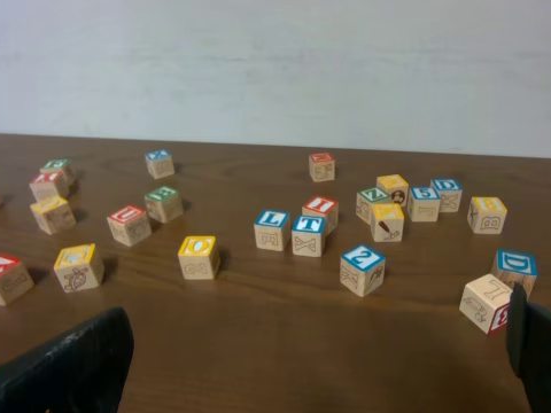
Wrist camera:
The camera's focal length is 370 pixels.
you're the gripper. is the yellow-faced cube at (79, 263) less than 76cm from your fingertips?
A. Yes B. No
Answer: A
Is the separation between the red-faced cube at (0, 279) and the tool tip below 20cm?
A. Yes B. No
Answer: B
